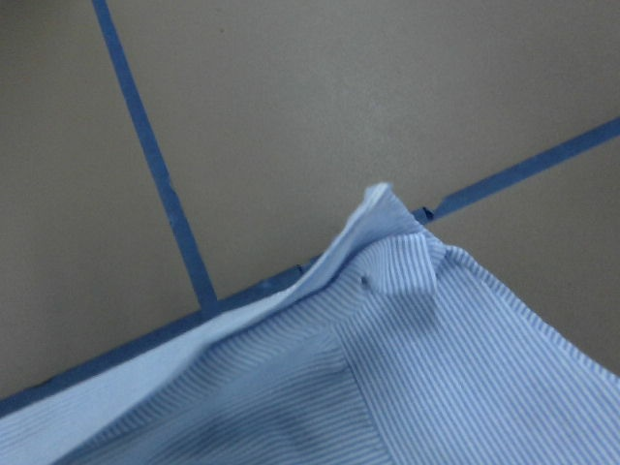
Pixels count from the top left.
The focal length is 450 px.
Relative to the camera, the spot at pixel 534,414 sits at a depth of twenty centimetres.
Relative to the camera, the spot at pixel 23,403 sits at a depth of twenty-three centimetres.
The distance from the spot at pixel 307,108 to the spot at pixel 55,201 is sixteen centimetres.
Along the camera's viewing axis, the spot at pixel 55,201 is twenty-seven centimetres out.
